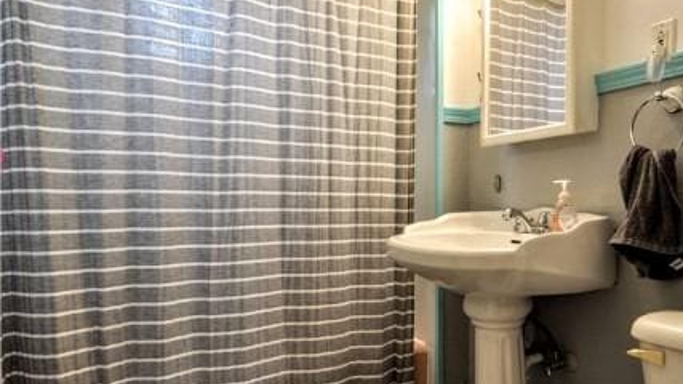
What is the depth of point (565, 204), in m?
1.41
